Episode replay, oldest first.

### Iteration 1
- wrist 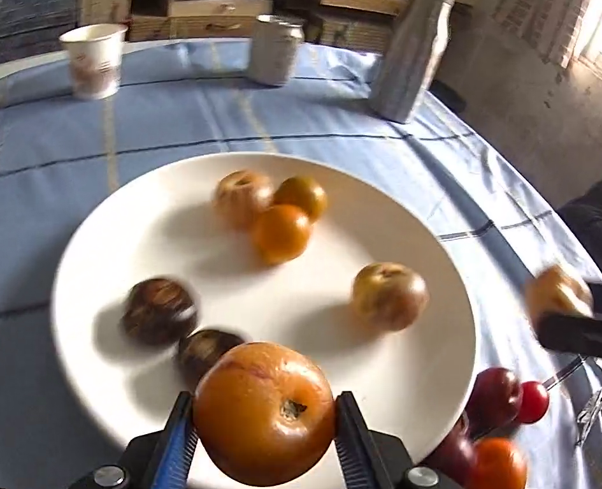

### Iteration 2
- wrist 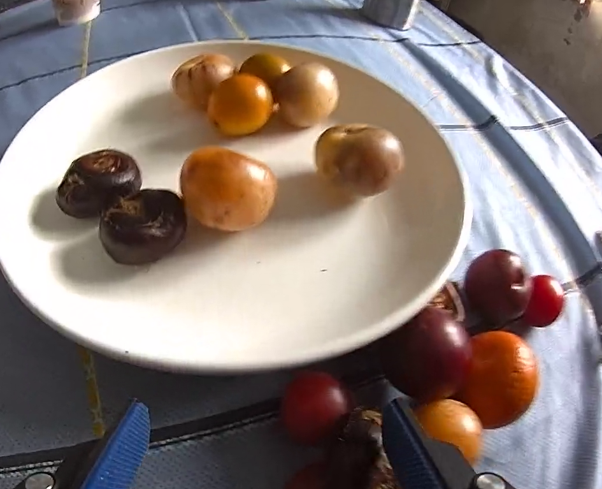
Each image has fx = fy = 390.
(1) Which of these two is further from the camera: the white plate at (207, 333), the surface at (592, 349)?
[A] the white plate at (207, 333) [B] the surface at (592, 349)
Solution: [B] the surface at (592, 349)
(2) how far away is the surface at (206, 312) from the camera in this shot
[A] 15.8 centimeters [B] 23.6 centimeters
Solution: [A] 15.8 centimeters
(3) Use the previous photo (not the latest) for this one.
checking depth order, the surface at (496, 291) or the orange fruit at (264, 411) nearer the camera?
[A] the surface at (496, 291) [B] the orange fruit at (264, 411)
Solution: [B] the orange fruit at (264, 411)
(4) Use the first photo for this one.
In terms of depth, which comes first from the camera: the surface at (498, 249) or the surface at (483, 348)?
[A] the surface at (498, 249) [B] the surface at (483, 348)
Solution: [B] the surface at (483, 348)
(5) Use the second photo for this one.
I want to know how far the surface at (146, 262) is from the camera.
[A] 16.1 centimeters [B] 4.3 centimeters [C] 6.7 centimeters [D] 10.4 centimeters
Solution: [A] 16.1 centimeters
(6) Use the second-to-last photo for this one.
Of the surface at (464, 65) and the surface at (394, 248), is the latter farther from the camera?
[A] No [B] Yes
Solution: [A] No
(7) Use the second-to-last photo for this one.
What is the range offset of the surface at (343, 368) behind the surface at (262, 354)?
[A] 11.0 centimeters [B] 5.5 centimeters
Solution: [A] 11.0 centimeters
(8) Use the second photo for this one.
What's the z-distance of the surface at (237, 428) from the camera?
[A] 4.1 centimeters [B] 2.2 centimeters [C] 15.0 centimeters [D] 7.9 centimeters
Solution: [C] 15.0 centimeters
